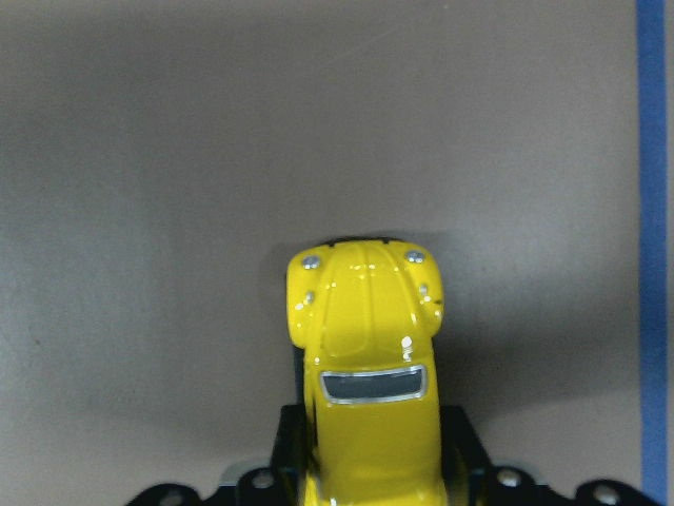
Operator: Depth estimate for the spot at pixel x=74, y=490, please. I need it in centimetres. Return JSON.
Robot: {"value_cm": 17.0}
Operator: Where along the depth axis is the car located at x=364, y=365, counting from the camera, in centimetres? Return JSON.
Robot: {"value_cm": 13.6}
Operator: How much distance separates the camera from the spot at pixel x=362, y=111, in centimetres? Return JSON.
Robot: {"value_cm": 16.3}
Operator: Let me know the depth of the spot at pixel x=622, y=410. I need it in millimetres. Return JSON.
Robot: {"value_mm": 180}
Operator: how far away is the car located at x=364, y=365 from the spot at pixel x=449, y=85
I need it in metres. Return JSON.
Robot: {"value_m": 0.096}
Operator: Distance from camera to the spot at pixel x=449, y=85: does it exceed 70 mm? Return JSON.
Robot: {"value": true}
